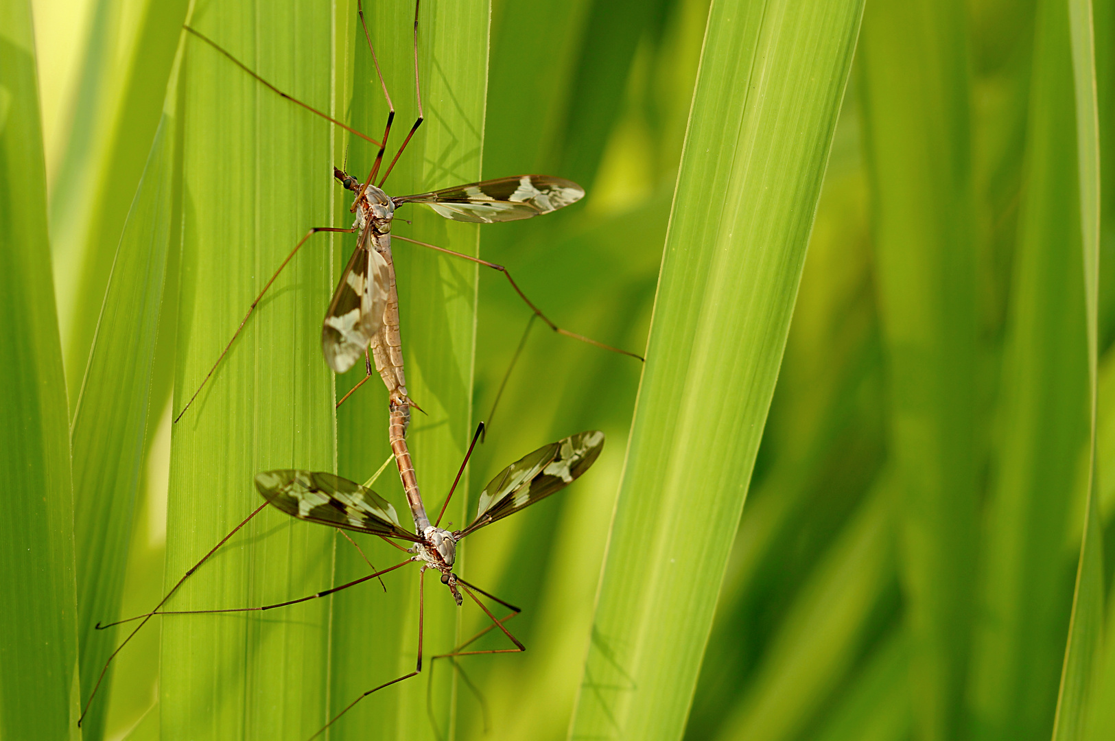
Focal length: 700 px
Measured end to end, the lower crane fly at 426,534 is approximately 5.0 cm.
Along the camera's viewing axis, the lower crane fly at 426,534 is 7.1 cm out.
